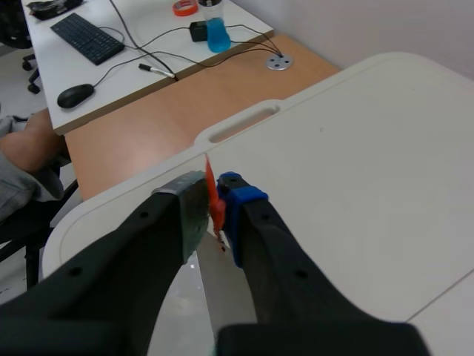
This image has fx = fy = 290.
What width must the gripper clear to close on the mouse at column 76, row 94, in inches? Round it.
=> 2
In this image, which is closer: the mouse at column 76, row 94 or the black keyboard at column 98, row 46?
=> mouse
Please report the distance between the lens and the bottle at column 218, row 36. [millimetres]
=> 844
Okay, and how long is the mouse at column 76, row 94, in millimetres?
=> 105
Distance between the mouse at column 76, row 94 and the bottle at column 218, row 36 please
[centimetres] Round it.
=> 43
